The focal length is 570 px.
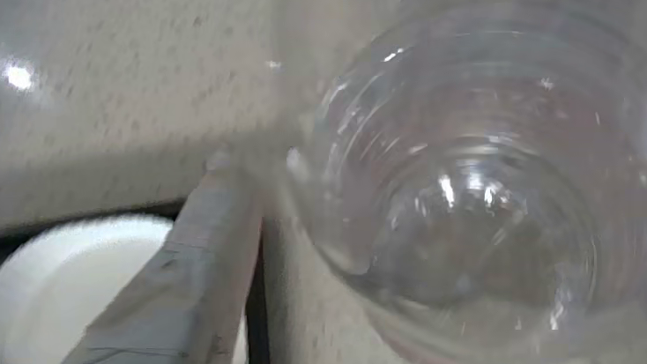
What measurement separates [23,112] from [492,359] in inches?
7.81

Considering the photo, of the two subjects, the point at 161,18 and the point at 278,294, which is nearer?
the point at 278,294

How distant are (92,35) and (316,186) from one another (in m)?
0.121

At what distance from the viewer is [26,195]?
8.94 inches

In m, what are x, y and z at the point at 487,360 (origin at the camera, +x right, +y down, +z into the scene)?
(0.051, 0.056, 0.169)

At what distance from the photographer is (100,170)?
223mm

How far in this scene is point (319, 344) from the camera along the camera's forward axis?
0.595 feet

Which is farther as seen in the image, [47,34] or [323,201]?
[47,34]

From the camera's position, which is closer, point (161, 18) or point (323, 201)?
point (323, 201)

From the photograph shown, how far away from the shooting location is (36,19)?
0.252 metres

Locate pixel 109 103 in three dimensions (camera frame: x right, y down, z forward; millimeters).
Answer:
(-80, -29, 232)

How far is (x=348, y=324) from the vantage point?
182mm

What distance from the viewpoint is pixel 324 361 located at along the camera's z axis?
0.179 metres

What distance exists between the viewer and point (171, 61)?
233 millimetres

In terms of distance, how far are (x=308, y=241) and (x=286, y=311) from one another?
0.080 feet

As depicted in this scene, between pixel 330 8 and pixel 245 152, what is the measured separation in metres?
0.061

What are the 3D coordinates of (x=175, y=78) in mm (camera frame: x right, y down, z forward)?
(-55, -39, 230)

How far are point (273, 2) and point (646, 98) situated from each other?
14.3cm

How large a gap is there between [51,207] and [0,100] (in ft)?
0.169

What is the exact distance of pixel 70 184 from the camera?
0.224 m

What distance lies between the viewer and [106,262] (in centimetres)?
19.3
